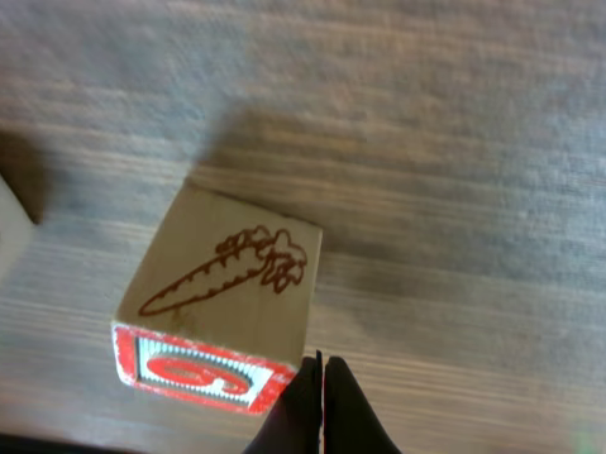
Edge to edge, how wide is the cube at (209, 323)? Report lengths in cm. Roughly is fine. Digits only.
3
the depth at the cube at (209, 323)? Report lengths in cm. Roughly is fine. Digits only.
7
